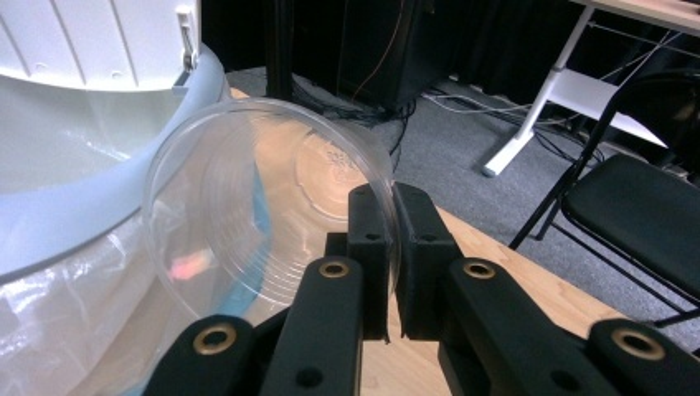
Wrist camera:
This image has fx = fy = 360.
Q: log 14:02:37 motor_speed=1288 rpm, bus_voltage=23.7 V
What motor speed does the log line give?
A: The log line gives a motor speed of 1288 rpm.
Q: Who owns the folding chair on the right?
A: I can't tell from the photo.
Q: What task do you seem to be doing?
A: I seem to be putting a clear plastic cup into a bin.
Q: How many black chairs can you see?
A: There is one black chair.
Q: Which is at less depth: pixel 611,86 or pixel 25,246?
A: pixel 25,246
